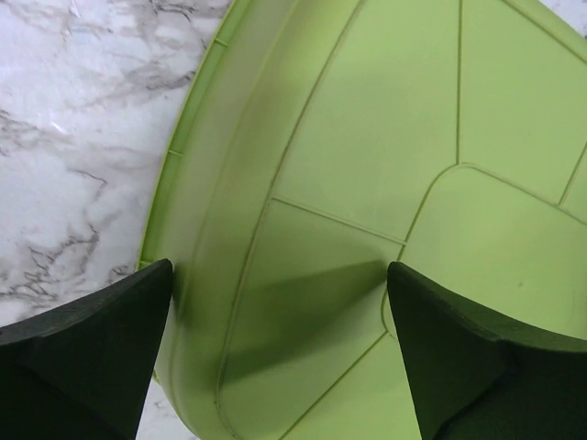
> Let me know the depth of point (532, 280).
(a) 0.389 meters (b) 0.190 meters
(b) 0.190 meters
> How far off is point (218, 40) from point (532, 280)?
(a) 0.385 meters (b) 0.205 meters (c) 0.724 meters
(b) 0.205 meters
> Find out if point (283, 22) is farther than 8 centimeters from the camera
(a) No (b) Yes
(b) Yes
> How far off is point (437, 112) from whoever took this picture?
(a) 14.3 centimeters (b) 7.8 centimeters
(a) 14.3 centimeters
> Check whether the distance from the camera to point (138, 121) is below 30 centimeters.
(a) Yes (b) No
(a) Yes
